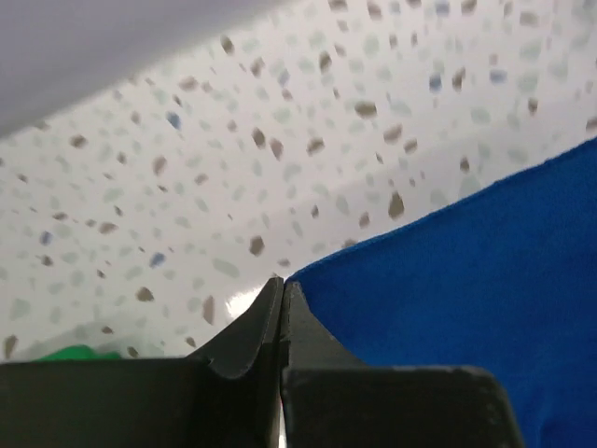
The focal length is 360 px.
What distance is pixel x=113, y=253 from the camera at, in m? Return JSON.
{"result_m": 0.390}

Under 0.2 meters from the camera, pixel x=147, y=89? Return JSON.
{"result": false}

